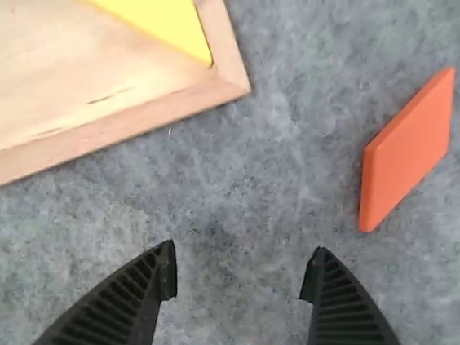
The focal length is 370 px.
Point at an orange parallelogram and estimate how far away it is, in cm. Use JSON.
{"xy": [408, 151], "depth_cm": 15.3}
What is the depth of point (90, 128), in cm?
13.3
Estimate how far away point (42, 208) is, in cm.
14.0
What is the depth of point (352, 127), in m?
0.15
